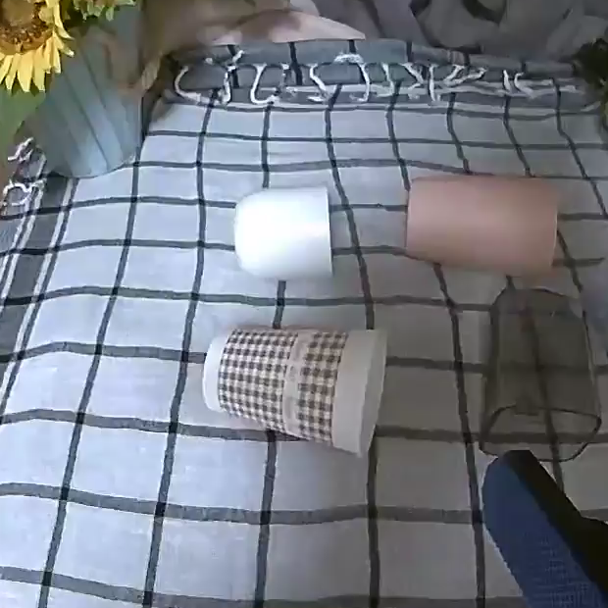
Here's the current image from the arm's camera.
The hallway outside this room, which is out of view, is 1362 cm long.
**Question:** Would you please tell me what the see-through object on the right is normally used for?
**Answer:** It looks like a drinking cup, which is normally used for holding drinks.

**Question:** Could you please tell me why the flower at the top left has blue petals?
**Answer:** Actually, the petals of the flower at the top left are yellow, not blue.

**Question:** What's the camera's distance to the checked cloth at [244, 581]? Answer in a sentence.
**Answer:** The depth of the checked cloth at [244, 581] is 29.4 cm.

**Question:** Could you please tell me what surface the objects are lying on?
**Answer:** They are lying on a white cloth with a dark grid pattern.

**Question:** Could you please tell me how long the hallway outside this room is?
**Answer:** The hallway outside this room is 1362 cm long.

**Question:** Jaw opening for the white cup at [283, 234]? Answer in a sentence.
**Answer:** The physical width of the white cup at [283, 234] comes out to 6.6 cm.

